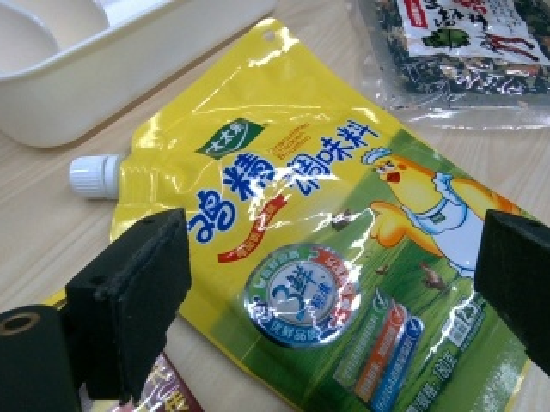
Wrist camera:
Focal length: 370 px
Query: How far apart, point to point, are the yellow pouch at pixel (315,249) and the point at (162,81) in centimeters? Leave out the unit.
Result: 15.5
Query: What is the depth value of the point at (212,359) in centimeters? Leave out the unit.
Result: 14.4
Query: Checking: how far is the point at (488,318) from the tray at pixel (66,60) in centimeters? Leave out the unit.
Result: 20.4
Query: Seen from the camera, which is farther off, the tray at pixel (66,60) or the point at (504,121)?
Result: point at (504,121)
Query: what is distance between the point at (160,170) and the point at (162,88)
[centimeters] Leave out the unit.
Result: 8.3
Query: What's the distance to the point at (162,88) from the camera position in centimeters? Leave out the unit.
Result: 23.8
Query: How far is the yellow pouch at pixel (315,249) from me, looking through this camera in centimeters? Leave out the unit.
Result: 15.0
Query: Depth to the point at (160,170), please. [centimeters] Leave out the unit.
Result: 18.0
